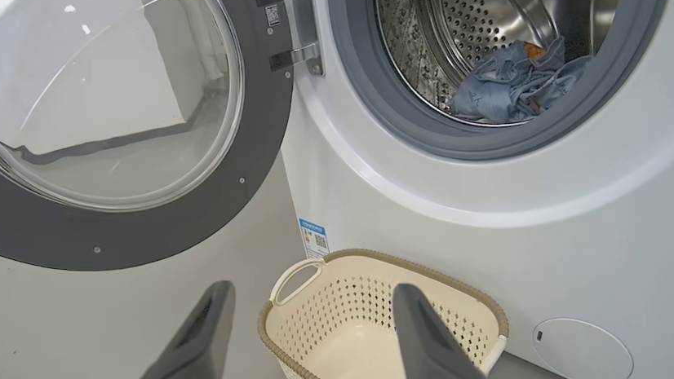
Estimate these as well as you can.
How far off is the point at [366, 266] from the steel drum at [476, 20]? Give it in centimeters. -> 42.9 centimeters
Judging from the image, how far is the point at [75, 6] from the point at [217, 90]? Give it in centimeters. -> 15.4 centimeters
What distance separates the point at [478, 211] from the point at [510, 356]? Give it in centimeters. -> 22.6 centimeters
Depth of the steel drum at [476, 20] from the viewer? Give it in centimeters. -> 68.0 centimeters
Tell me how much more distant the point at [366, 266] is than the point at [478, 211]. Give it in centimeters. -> 11.5 centimeters
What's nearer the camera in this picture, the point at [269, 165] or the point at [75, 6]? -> the point at [75, 6]
